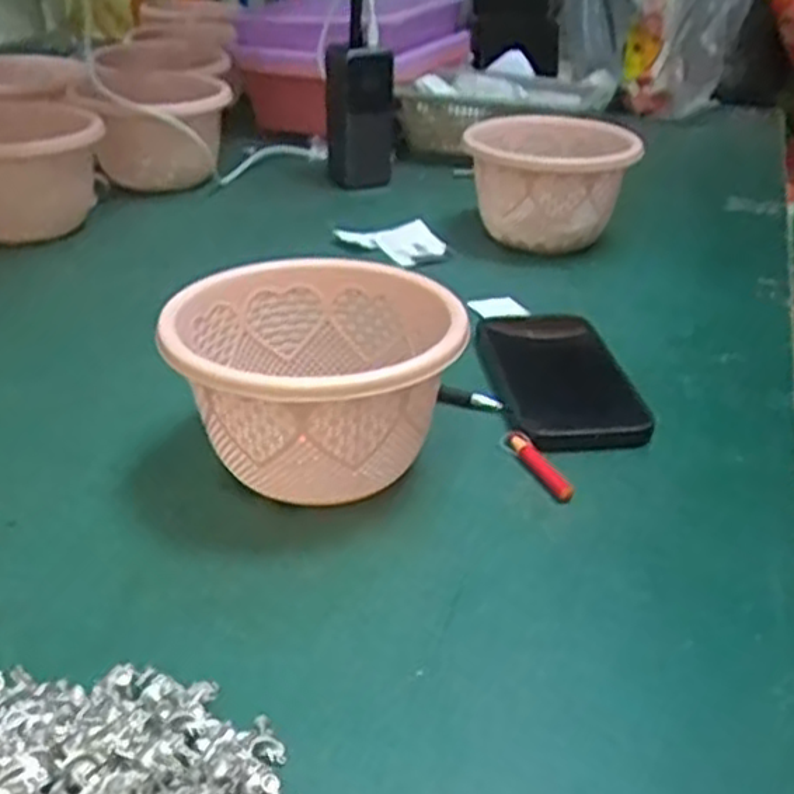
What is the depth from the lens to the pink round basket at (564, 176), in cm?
77.5
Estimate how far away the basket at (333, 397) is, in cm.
46.2
